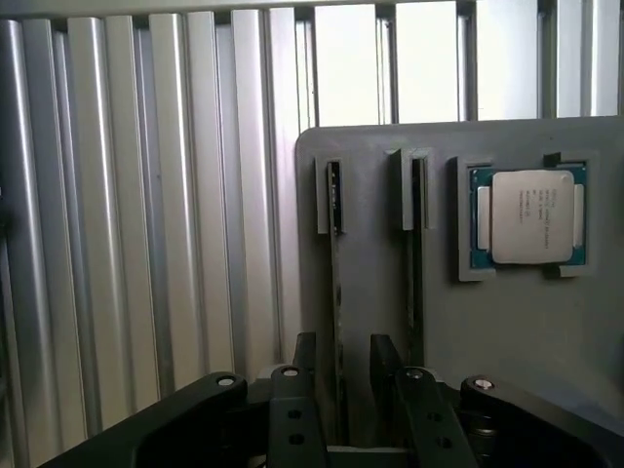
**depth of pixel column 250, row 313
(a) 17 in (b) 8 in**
(b)

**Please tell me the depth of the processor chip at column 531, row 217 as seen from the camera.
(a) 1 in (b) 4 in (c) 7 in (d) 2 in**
(c)

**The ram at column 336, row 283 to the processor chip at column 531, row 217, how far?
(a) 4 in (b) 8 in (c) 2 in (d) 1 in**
(a)

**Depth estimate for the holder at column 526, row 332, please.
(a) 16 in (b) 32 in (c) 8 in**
(c)

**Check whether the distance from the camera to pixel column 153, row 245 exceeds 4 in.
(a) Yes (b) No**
(a)

